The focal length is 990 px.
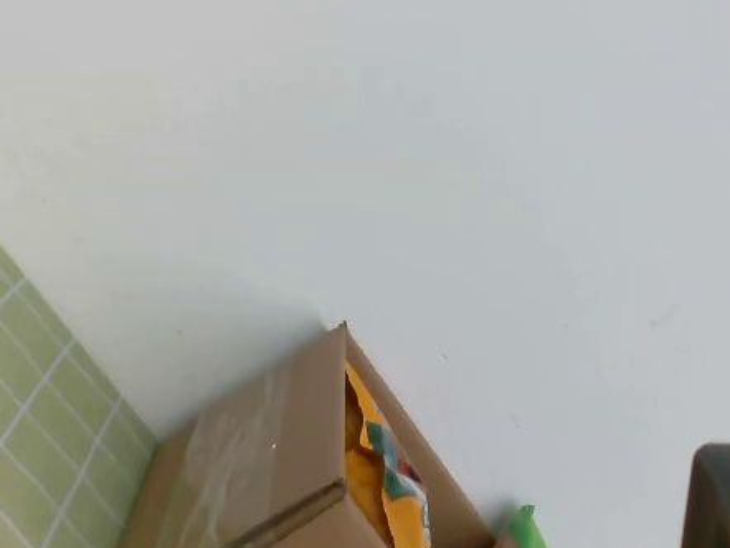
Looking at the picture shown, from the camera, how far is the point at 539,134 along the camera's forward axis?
0.567 metres

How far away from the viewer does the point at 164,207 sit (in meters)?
0.588

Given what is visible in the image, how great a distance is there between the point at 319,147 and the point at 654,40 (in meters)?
0.196

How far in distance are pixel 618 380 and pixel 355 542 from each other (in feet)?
0.834

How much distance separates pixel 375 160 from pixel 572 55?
0.125 metres

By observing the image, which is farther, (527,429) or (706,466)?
(527,429)

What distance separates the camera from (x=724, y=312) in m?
0.597

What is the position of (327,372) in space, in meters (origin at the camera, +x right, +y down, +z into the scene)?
(-0.020, 0.054, 0.548)

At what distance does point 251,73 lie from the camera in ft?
1.845

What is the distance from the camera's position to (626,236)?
1.916ft

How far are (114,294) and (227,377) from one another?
85 millimetres

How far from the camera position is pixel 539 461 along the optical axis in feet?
2.073

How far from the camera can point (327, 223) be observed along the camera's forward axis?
0.588 m

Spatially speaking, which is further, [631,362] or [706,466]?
[631,362]

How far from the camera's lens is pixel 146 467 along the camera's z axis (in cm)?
61.1

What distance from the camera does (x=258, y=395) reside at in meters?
0.586

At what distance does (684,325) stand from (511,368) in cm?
10.7

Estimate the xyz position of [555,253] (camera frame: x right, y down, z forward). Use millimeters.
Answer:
(113, -12, 589)

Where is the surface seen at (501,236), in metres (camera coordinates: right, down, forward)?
(0.080, -0.022, 0.587)

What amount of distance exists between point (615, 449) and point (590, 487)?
0.030 meters
